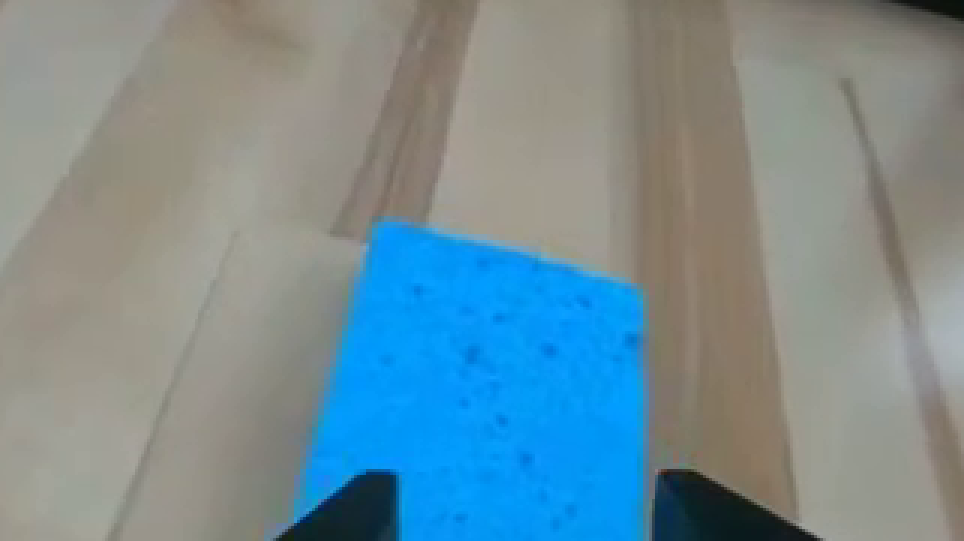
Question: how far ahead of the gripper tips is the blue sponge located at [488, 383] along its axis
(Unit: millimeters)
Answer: about 76 mm

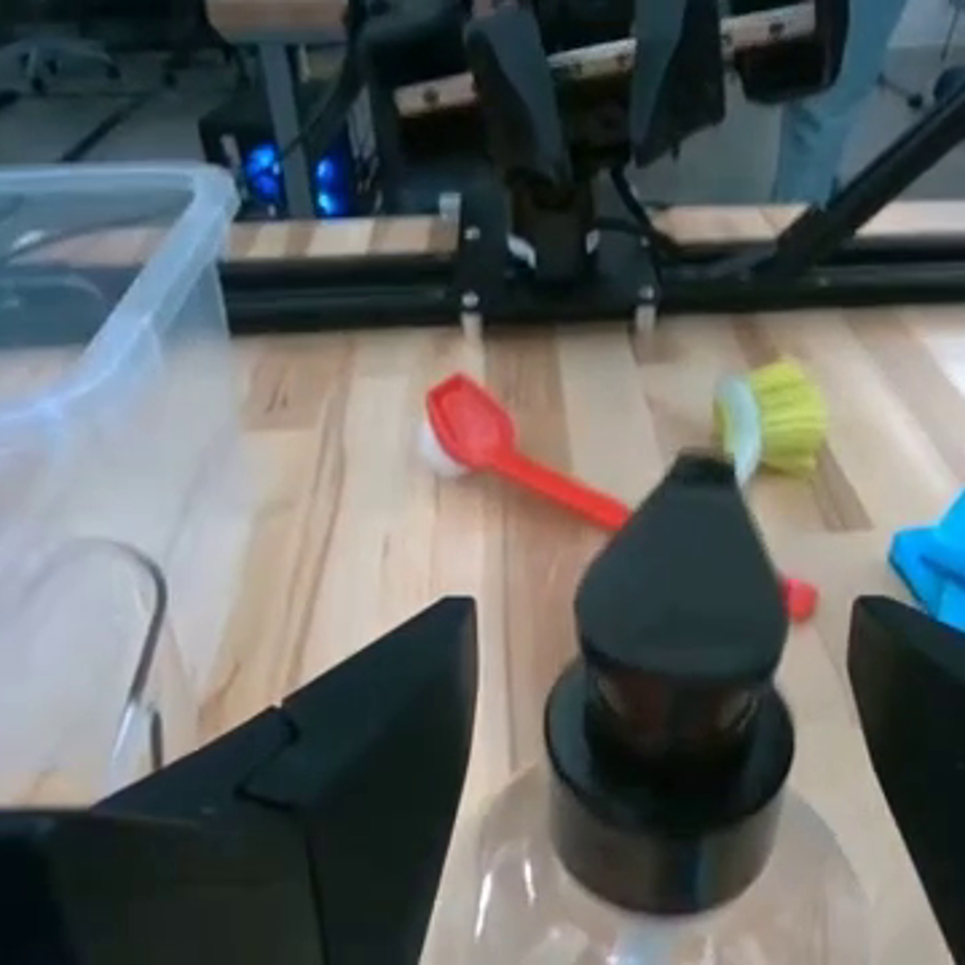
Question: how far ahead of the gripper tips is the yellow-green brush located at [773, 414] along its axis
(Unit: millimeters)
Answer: about 304 mm

